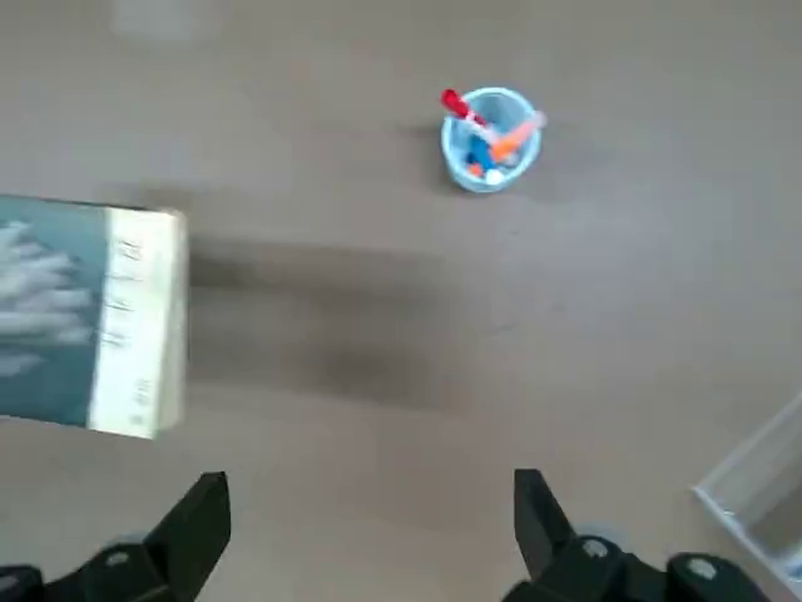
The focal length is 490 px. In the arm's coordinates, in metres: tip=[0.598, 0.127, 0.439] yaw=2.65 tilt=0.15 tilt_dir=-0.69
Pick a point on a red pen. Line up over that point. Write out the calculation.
Red pen: pixel (463, 107)
Spot straight below the gripper: (451, 317)
Error right in the picture ≈ 0.017 m
Error up in the picture ≈ 0.208 m
Picture right, in the arm's axes = (cos(yaw), sin(yaw)) = (cos(2.65), sin(2.65)) = (-0.882, 0.472)
Picture up, in the arm's axes = (-sin(yaw), cos(yaw)) = (-0.472, -0.882)
Move = error right * picture right + error up * picture up = 0.017 * (-0.882, 0.472) + 0.208 * (-0.472, -0.882) = (-0.113, -0.175) m
New position = tip + move = (0.598, 0.127) + (-0.113, -0.175) = (0.485, -0.048) m
Length of the move = sqrt((-0.113)^2 + (-0.175)^2) = 0.208 m
Lined up before the move (within 0.02 m)? 0.208 >= 0.02, so no
